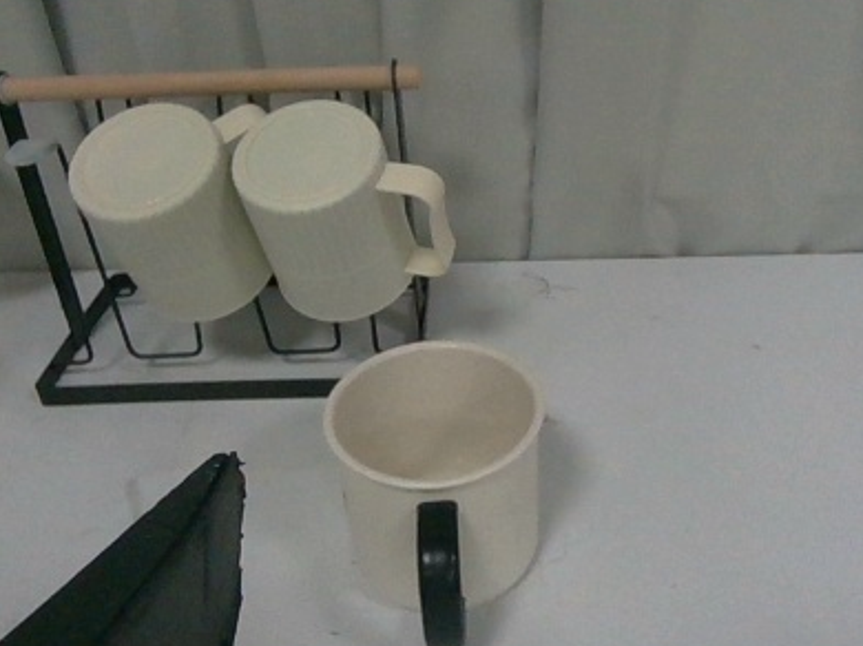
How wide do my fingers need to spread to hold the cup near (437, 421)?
8.0 centimetres
